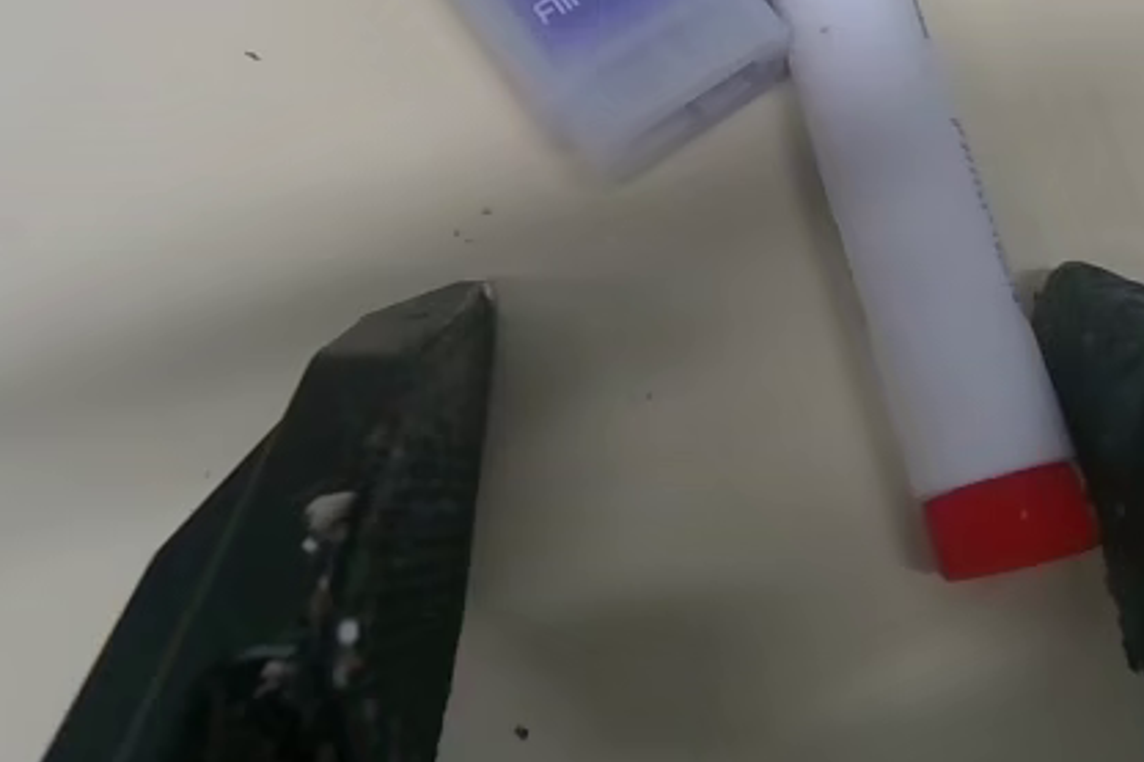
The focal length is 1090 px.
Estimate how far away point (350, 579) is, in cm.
6.4
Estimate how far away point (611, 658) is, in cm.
9.5
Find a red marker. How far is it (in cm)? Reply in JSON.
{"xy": [955, 353], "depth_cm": 9.4}
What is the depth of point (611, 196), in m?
0.110
